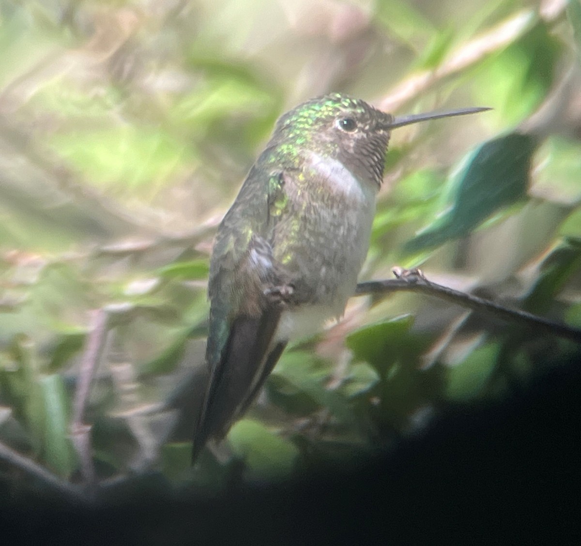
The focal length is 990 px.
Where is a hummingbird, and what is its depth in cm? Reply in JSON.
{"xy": [291, 244], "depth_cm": 17.5}
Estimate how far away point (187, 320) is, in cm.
19.0
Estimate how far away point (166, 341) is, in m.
0.19
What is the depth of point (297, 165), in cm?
17.8
